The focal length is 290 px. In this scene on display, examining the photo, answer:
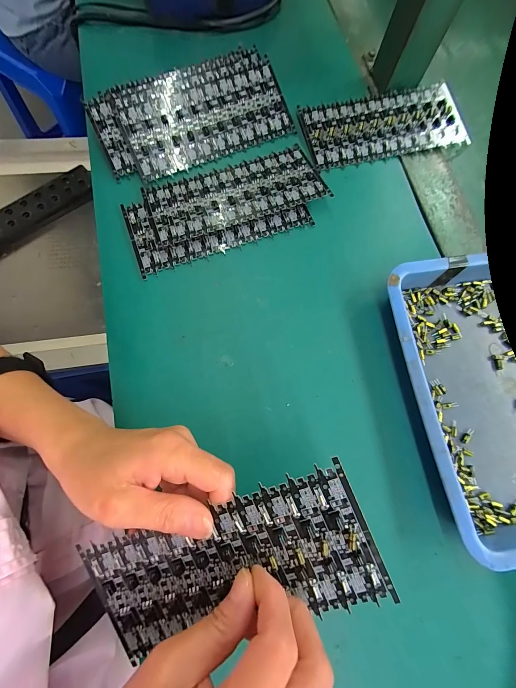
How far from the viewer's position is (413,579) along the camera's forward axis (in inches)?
7.90

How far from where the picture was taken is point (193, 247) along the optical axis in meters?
0.262

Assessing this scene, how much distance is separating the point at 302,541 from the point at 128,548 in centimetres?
10.2

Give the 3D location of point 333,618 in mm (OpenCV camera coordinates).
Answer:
(51, 184, 194)

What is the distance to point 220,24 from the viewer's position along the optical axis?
1.123 feet

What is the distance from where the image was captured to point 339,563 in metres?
0.151

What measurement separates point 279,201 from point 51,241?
0.424 meters

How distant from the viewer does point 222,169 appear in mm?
287

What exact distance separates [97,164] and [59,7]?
0.647 m

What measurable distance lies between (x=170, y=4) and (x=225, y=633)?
0.601m

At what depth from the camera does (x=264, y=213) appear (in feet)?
0.873

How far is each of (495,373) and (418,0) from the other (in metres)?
0.334

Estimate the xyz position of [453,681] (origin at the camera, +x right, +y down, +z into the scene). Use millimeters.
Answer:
(126, 218, 186)

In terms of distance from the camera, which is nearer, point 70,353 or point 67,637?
point 67,637

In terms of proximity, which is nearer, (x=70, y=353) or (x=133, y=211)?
(x=133, y=211)

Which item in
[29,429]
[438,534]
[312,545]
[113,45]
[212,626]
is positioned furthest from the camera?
[113,45]

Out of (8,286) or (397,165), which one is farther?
(8,286)

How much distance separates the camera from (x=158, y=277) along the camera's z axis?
10.07 inches

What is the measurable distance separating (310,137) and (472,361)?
26.4 cm

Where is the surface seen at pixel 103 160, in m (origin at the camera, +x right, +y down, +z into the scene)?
(-0.153, -0.182, 0.286)

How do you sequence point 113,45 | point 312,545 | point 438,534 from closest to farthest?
point 312,545 → point 438,534 → point 113,45

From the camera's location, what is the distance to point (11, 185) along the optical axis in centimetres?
52.9

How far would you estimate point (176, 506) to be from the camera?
15.3 cm
